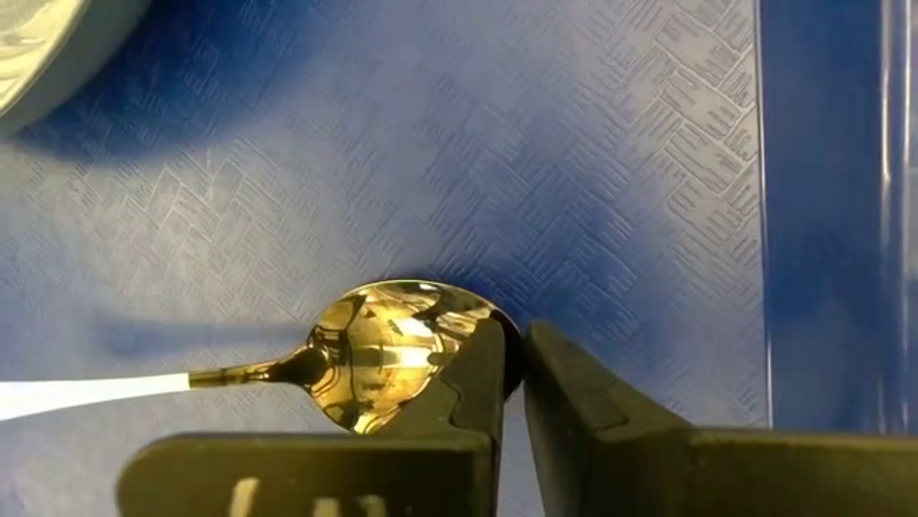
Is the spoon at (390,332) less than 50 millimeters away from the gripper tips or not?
yes
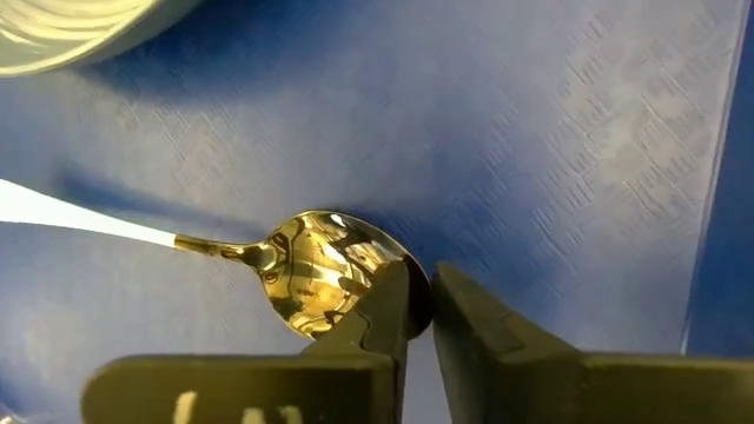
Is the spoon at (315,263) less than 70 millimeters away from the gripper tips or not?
yes
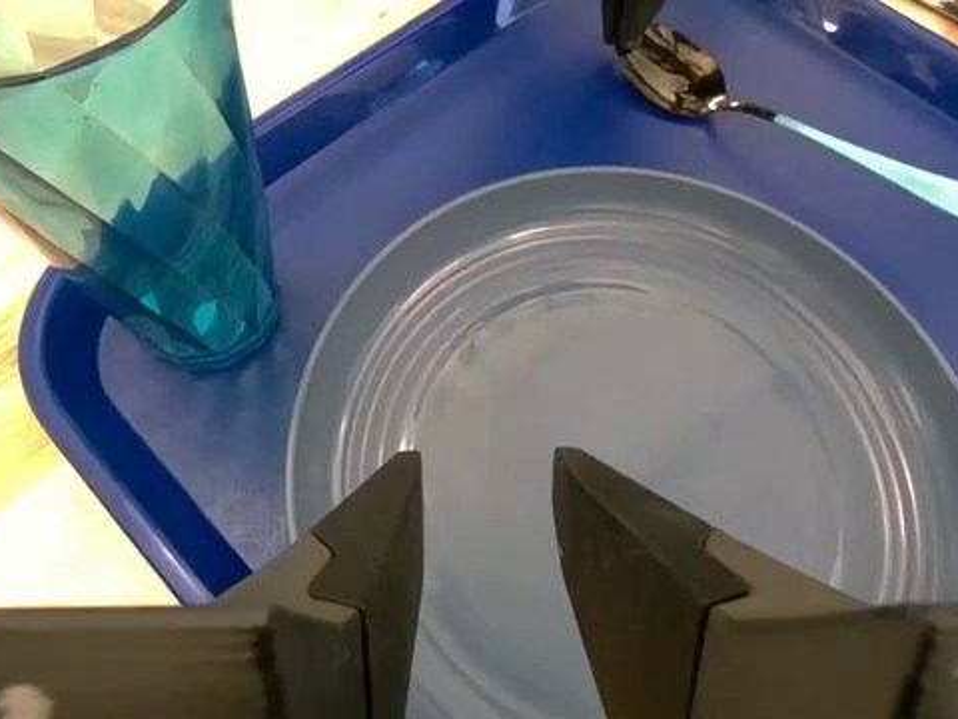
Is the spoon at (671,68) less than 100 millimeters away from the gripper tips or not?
no
